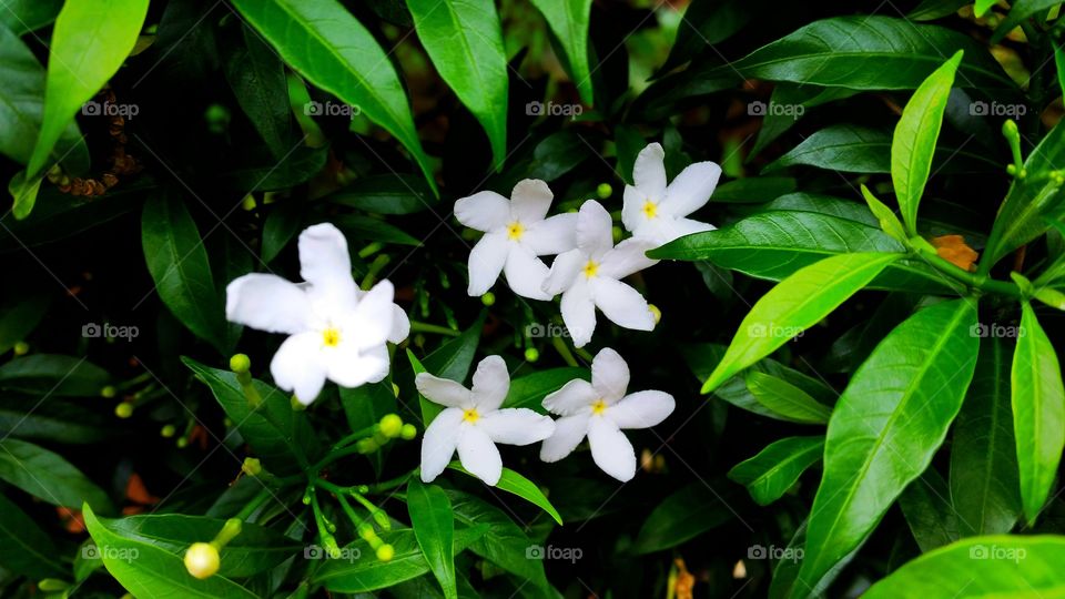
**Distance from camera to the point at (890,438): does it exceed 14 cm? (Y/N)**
Y.

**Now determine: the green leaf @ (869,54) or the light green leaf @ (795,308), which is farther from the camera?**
The green leaf.

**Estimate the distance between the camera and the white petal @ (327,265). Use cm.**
About 32.7 cm.

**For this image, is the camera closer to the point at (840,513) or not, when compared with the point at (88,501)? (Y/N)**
Y.

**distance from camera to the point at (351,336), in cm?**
About 32.5 cm.

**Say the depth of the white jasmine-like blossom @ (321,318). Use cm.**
About 33.1 cm.

